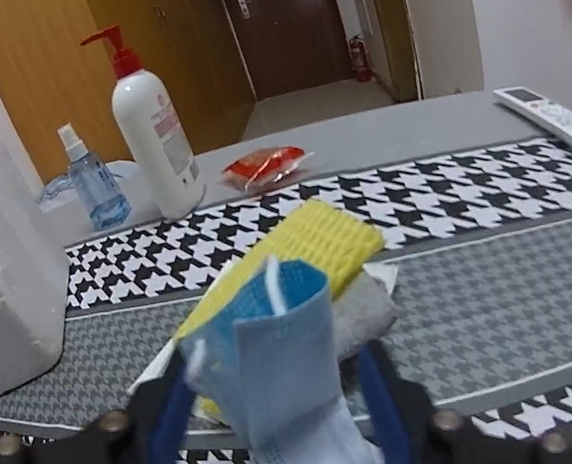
Prompt: Less than 0.1 m between the lens and pixel (535, 151)? Yes or no?
Response: No

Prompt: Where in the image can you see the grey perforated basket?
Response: I can't answer that: there isn't a grey perforated basket in the photo.

Prompt: Give a pixel on a pale blue face mask, and its distance along the optical axis in meters.
Response: (291, 325), 0.10 m

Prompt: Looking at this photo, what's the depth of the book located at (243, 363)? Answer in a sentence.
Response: I can't spot any book.

Prompt: What is the depth value of pixel (439, 73)? Answer in a sentence.
Response: Along the camera's viewing axis, pixel (439, 73) is 1.56 m out.

